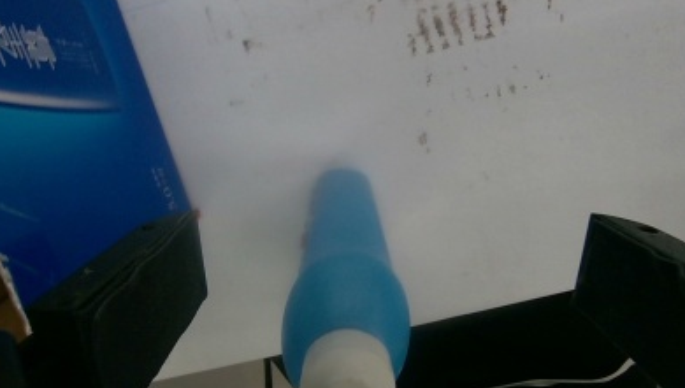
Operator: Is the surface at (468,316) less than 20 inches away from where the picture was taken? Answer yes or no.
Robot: Yes.
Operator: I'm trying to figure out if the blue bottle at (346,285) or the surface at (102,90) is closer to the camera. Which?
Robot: The blue bottle at (346,285).
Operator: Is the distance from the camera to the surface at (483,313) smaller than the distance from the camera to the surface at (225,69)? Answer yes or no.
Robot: No.
